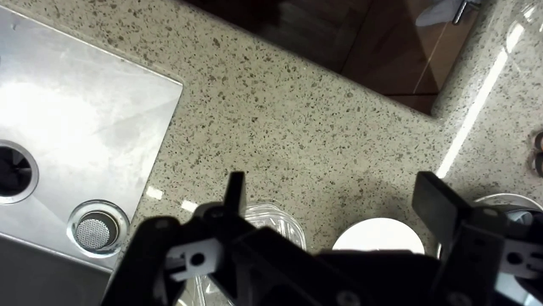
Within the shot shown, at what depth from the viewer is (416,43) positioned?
0.649 metres

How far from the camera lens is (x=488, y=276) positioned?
0.077 metres

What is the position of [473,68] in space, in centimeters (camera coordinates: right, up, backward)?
(27.5, 11.8, -42.8)

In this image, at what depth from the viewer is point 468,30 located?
18.94 inches

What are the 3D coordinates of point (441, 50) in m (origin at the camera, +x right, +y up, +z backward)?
(0.295, 0.180, -0.546)

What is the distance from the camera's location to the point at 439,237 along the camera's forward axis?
0.137 m

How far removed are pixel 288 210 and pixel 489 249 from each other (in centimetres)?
35.6

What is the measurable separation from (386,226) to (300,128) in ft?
0.544

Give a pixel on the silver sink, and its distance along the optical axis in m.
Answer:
(106, 127), 0.550 m

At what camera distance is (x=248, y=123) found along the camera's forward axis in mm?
412

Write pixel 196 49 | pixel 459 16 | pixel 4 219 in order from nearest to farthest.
1. pixel 196 49
2. pixel 459 16
3. pixel 4 219

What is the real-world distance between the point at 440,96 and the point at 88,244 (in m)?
0.631

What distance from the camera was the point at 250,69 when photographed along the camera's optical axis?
400 millimetres

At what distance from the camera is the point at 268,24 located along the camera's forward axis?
1.209 m

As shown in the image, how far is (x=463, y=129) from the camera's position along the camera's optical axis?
1.444 feet

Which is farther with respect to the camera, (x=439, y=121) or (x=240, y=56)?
(x=439, y=121)

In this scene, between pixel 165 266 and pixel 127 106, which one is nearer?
pixel 165 266

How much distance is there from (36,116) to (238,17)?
0.846 m
